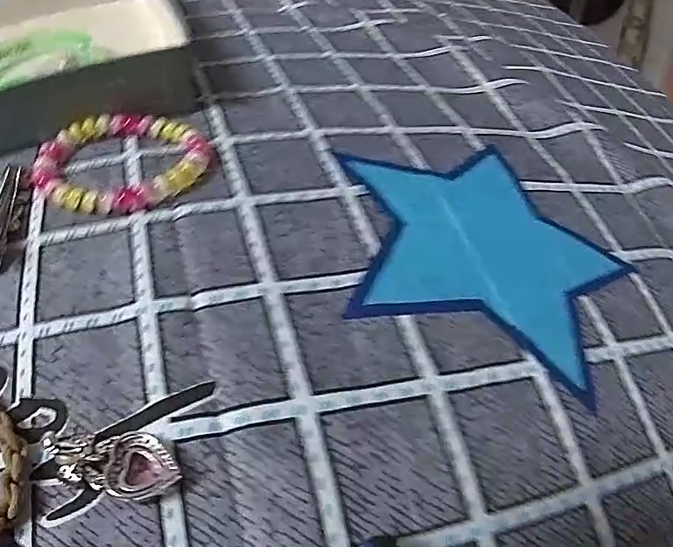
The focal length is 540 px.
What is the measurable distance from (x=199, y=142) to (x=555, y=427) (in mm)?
167

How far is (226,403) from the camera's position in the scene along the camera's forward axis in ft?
0.46

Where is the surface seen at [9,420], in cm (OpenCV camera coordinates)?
(-9.0, 3.8, 12.4)

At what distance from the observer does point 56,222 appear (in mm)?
182

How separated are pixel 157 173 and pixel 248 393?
0.352 feet

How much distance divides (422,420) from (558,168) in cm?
17.0

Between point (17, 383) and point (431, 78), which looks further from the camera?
point (431, 78)

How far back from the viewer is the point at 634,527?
0.13 metres

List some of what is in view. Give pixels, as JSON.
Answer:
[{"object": "bead bracelet", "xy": [122, 163]}]

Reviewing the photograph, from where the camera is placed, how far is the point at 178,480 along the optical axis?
0.405 ft

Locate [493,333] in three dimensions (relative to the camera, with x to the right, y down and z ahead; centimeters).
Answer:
(5.2, 1.7, 17.3)

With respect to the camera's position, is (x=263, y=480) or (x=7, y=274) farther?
(x=7, y=274)

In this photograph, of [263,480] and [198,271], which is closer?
[263,480]

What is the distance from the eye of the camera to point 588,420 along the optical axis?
0.16 metres

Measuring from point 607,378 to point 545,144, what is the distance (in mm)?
143

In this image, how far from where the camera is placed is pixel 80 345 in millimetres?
146

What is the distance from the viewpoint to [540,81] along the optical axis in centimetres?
33.1

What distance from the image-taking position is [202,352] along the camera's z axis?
0.495ft
